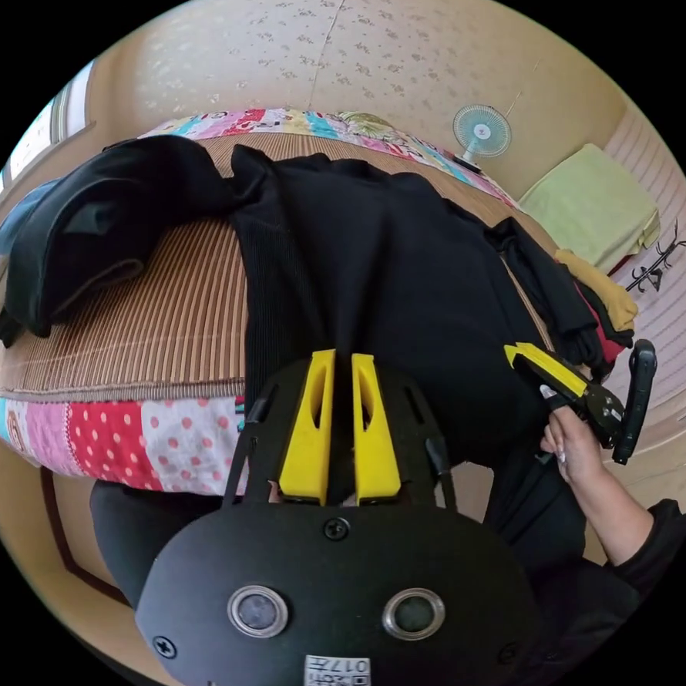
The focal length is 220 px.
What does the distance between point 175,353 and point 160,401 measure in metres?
0.039

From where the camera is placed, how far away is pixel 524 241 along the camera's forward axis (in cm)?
33.6

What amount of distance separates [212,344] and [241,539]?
145 mm

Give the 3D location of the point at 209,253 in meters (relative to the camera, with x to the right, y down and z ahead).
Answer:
(-0.141, -0.097, 0.194)

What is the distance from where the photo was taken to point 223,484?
13.2 centimetres

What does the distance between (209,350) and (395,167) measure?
2.252 feet

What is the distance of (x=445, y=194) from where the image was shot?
506 millimetres

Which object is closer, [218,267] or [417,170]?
[218,267]

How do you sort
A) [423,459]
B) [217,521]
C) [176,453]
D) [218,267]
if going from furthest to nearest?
[218,267] > [176,453] > [423,459] > [217,521]

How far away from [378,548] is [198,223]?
32.7 centimetres

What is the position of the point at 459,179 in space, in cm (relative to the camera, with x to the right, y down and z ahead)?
(48.7, -70.6, 69.1)

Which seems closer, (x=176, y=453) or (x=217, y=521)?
(x=217, y=521)

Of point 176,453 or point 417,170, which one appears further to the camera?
point 417,170

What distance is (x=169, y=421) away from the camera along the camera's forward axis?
4.75 inches

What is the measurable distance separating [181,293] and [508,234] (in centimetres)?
59.0

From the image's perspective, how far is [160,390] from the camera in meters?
0.124

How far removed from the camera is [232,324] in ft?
0.536

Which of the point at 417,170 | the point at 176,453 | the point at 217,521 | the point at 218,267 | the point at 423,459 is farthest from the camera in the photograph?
the point at 417,170

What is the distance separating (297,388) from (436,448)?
6.3 cm

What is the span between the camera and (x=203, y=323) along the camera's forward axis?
0.517ft

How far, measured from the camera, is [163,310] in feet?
0.499

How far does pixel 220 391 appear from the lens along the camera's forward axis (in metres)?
0.138

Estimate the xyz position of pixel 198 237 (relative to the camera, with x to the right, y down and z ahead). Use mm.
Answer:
(-166, -125, 202)
